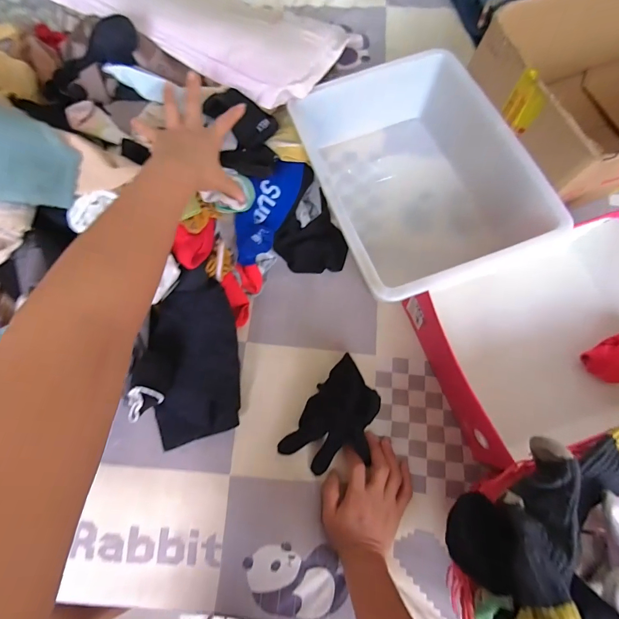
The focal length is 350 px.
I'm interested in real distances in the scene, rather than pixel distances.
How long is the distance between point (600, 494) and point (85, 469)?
47.1 centimetres

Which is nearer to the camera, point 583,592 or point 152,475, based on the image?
point 583,592

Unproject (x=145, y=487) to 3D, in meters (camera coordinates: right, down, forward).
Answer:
(-0.215, 0.231, 0.459)

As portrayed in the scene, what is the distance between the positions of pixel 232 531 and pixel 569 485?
1.231 ft

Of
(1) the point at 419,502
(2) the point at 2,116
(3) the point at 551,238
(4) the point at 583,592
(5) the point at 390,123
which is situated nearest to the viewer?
(4) the point at 583,592

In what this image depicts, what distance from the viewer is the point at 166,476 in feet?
1.53

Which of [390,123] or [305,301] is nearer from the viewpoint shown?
[305,301]

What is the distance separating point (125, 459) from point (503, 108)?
0.71 meters

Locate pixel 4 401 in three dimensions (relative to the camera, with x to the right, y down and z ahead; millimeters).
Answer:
(-171, 51, 191)

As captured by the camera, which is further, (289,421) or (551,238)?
(551,238)

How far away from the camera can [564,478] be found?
13.47 inches

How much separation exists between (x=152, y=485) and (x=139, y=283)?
1.031 ft

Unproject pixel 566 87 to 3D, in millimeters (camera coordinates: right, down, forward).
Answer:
(480, -416, 667)

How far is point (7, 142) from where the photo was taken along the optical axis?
37.2 cm

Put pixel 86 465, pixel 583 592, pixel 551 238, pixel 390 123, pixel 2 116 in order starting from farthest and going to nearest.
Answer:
pixel 390 123
pixel 551 238
pixel 2 116
pixel 583 592
pixel 86 465

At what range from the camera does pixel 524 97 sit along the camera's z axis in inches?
18.35

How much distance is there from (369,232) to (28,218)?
0.48 meters

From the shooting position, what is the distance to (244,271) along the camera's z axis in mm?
527

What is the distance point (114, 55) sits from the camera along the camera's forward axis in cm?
48.2

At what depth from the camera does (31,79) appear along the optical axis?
0.55 meters

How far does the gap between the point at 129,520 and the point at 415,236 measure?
56.9 cm

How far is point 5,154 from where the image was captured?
0.37m

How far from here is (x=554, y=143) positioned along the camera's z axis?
0.45m
